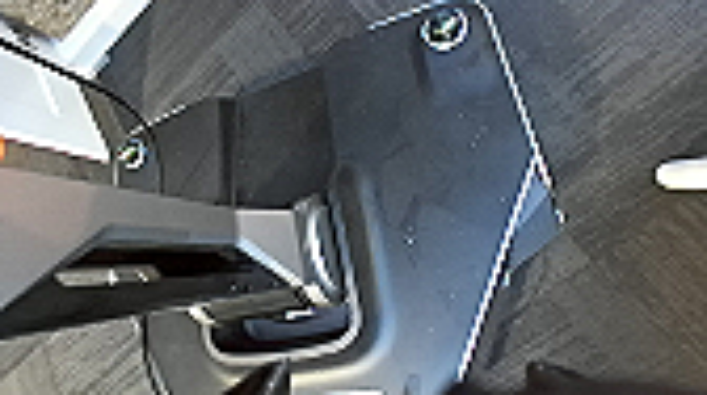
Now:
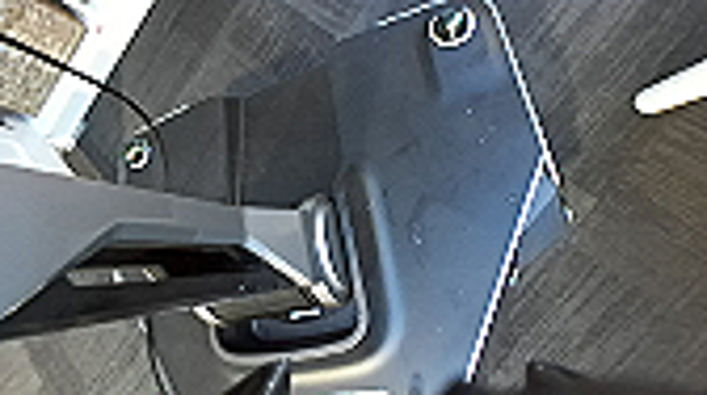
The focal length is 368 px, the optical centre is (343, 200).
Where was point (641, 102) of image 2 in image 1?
[661, 173]
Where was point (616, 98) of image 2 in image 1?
[638, 164]
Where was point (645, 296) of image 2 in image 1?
[612, 362]
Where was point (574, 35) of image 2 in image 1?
[614, 90]
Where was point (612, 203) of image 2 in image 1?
[604, 266]
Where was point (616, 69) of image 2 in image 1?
[646, 134]
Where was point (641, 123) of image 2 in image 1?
[655, 195]
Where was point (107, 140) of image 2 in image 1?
[126, 79]
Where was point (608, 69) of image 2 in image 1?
[638, 132]
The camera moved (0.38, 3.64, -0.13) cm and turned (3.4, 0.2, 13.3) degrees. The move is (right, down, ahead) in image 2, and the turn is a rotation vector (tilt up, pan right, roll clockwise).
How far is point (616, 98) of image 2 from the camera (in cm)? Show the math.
In image 1: (638, 164)
Lens distortion: small
Corrected for the turn = (638, 164) rotated by (-3.4, -0.2, -13.3) degrees = (620, 120)
Disparity in y = 120 − 98 = 22 px
Pixels from centre = 120 − 200 = -80 px
Depth = (focal length × move down − pixels from centre × move ahead) / disparity = (368 × 3.64 − (-80) × (-0.13)) / 22 = (1339.52 − 10.4) / 22 = 1329.12 / 22 = 60.4 cm
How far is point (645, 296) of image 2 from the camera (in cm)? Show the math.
In image 1: (612, 362)
Lens distortion: small
Corrected for the turn = (612, 362) rotated by (-3.4, -0.2, -13.3) degrees = (649, 320)
Disparity in y = 320 − 296 = 24 px
Pixels from centre = 320 − 200 = 120 px
Depth = (focal length × move down − pixels from centre × move ahead) / disparity = (368 × 3.64 − 120 × (-0.13)) / 24 = (1339.52 − (-15.6)) / 24 = 1355.12 / 24 = 56.5 cm
